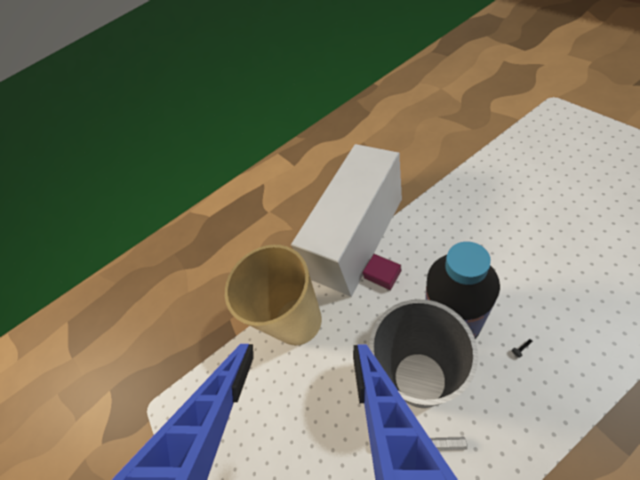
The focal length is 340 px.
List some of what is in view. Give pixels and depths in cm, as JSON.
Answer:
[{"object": "cup", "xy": [425, 351], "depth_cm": 32.9}, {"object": "block", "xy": [382, 271], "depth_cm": 38.2}, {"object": "bottle", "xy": [465, 284], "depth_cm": 25.2}, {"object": "bolt", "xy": [519, 350], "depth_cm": 31.6}]

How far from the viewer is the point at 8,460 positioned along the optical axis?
1.262 ft

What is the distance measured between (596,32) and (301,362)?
68.3cm

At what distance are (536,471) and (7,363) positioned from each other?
24.85 inches

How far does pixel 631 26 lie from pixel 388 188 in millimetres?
517

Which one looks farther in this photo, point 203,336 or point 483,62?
point 483,62

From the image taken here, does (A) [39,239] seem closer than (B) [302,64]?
Yes

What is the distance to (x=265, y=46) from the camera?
2.41 meters

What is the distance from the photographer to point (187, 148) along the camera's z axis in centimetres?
196.2

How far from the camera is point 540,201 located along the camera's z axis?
404mm

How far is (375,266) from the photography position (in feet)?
1.27

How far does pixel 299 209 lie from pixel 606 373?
14.89 inches

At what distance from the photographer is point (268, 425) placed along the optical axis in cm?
34.1

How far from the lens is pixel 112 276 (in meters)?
0.50

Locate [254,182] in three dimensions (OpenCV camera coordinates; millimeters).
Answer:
(-105, -92, 540)

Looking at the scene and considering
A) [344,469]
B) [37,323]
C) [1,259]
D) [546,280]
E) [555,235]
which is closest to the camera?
[344,469]

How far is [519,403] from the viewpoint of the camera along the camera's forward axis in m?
0.30

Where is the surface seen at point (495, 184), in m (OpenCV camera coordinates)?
(0.225, -0.071, 0.432)
